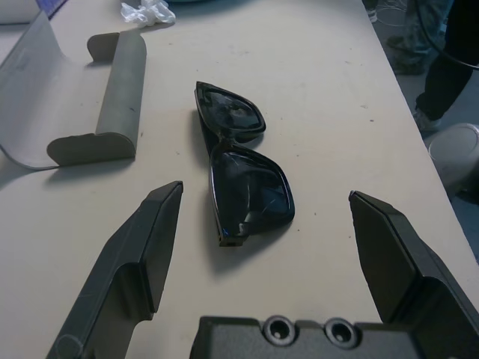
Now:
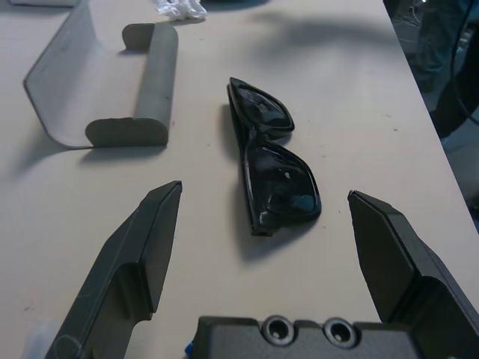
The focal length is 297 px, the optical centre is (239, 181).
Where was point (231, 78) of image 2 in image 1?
[198, 83]
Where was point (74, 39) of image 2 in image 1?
[33, 56]
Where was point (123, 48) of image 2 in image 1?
[91, 60]
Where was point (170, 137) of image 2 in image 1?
[138, 149]
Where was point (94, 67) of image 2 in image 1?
[60, 83]
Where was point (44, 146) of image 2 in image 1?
[6, 171]
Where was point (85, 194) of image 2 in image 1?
[51, 216]
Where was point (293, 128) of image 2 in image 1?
[264, 128]
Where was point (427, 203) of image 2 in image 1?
[406, 196]
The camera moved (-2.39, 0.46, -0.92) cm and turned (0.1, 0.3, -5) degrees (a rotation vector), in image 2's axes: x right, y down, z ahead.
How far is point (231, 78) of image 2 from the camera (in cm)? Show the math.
In image 1: (198, 83)
Lens distortion: small
Without the rotation = (198, 83) rotated by (-0.1, -0.3, 5) degrees = (205, 80)
Disparity in x = 205 - 231 = -26 px
Pixels from centre = 205 - 239 = -34 px
Depth = (focal length · move right - pixels from centre · move ahead) / disparity = (297 · (-2.39) - (-34) · (-0.92)) / (-26) = (-709.83 - 31.28) / (-26) = -741.11 / (-26) = 28.5 cm
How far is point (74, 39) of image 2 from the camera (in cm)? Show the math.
In image 1: (33, 56)
Lens distortion: small
Without the rotation = (33, 56) rotated by (-0.1, -0.3, 5) degrees = (43, 39)
Disparity in x = 43 - 74 = -31 px
Pixels from centre = 43 - 239 = -196 px
Depth = (focal length · move right - pixels from centre · move ahead) / disparity = (297 · (-2.39) - (-196) · (-0.92)) / (-31) = (-709.83 - 180.32) / (-31) = -890.15 / (-31) = 28.7 cm
